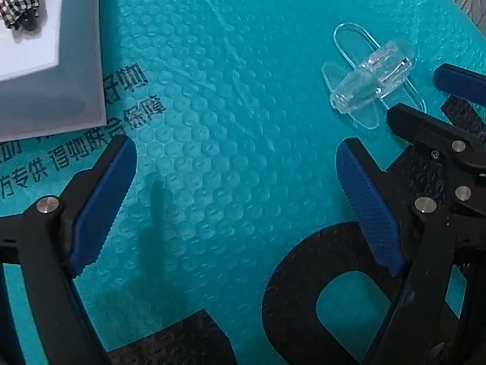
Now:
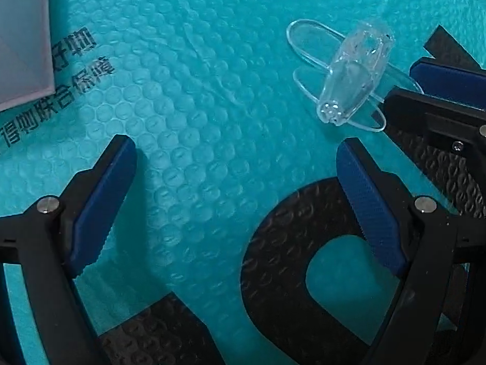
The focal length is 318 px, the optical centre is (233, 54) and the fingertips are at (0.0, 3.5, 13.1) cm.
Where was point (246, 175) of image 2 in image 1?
[276, 215]
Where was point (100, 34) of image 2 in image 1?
[152, 73]
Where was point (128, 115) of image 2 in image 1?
[177, 154]
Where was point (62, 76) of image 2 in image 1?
[114, 109]
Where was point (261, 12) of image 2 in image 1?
[301, 61]
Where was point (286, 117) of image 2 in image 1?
[315, 165]
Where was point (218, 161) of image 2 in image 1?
[254, 203]
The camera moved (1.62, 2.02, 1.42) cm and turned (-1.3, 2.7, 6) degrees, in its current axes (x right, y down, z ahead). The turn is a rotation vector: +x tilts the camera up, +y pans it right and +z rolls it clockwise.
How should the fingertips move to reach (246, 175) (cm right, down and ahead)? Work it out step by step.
Match in image 1: (276, 215)
Lens distortion: too large to triangulate
Depth by eye: about 11.9 cm
Right of the camera: about 0.5 cm
Down from the camera: about 4.8 cm
From the fingertips = (right, down, depth) - fingertips = (0.5, 4.8, 11.9) - (0.0, 3.5, 13.1) = (0.5, 1.3, -1.2) cm
Between the fingers? yes
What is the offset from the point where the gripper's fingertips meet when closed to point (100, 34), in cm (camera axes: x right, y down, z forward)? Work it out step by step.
Match in image 1: (152, 73)
Lens distortion: small
With the camera's turn undone = (152, 73) rotated by (1.3, -2.7, -6) degrees = (138, 75)
Parallax in y = 75 - 34 = 41 px
Pixels from centre = 75 - 54 = 21 px
Depth = (focal length * move down - pixels from centre * move ahead) / parallax = (318 * 2.02 - 21 * 1.42) / 41 = (642.36 - 29.82) / 41 = 612.54 / 41 = 14.9 cm
Right of the camera: about -6.6 cm
Down from the camera: about -1.0 cm
From the fingertips = (right, down, depth) - fingertips = (-6.6, -1.0, 14.9) - (0.0, 3.5, 13.1) = (-6.6, -4.5, 1.8) cm
Between the fingers? no
